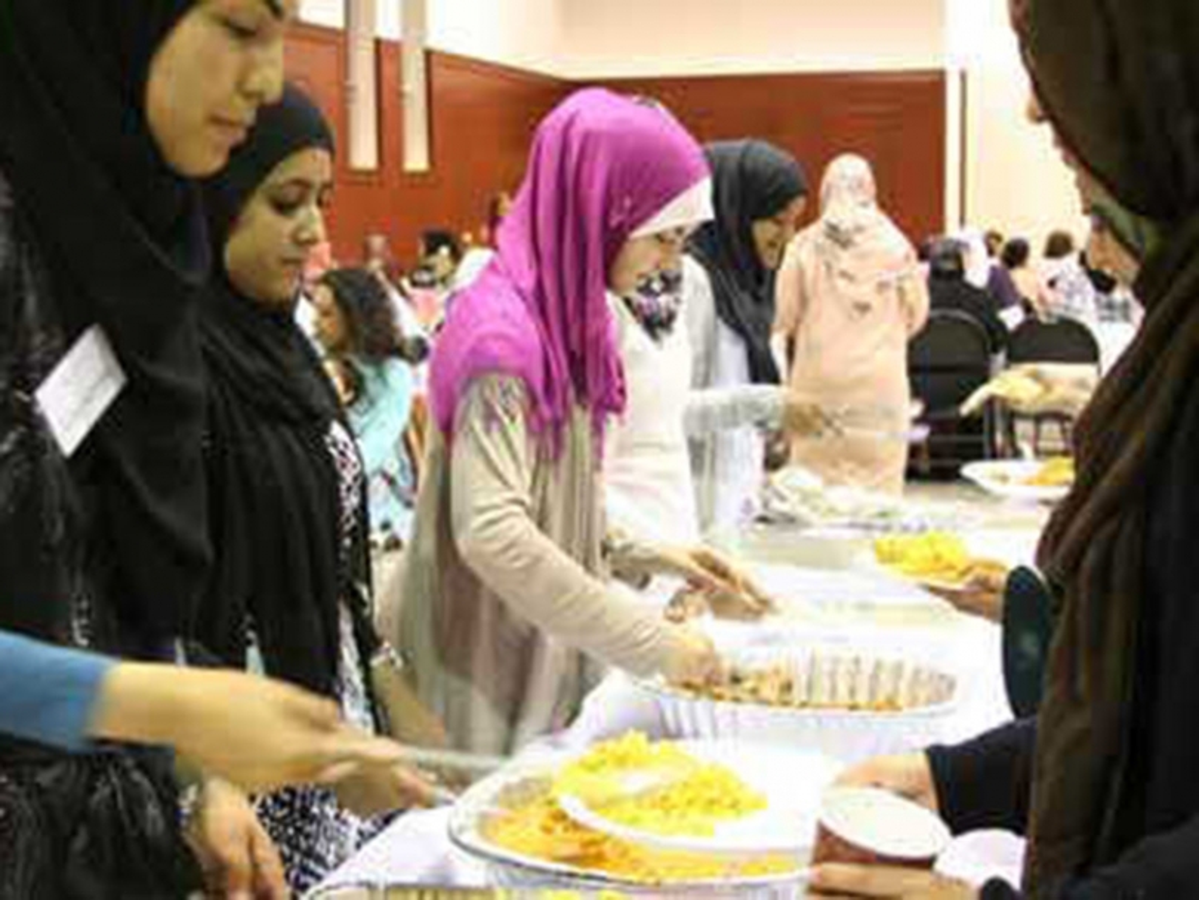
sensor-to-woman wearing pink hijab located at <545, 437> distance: 3.02 metres
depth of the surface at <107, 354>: 2.19 metres
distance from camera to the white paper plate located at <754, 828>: 2.41 metres
